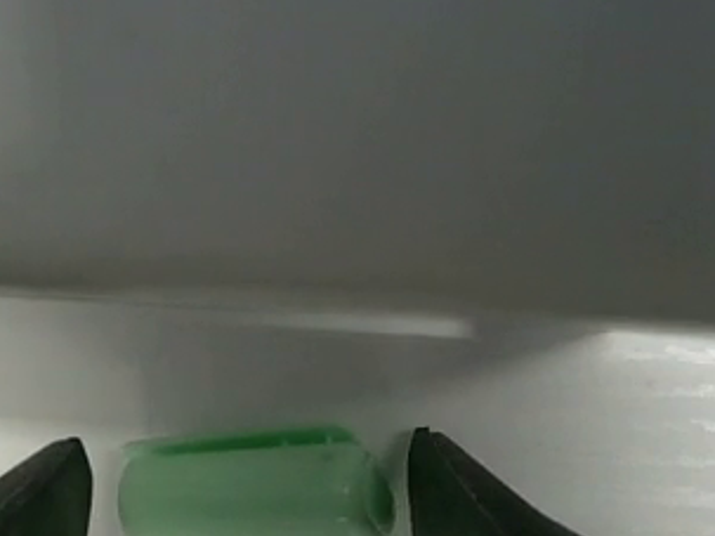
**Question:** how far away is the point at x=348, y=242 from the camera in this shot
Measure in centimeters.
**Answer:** The distance from the camera to the point at x=348, y=242 is 15.6 centimeters.

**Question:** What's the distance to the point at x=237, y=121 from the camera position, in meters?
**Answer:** Relative to the camera, the point at x=237, y=121 sits at a depth of 0.162 meters.

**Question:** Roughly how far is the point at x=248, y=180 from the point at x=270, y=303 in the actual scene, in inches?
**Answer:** The estimated distance from the point at x=270, y=303 to the point at x=248, y=180 is 0.8 inches.

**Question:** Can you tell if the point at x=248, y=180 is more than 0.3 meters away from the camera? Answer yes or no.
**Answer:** no

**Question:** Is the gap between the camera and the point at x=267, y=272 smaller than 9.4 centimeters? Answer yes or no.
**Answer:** no

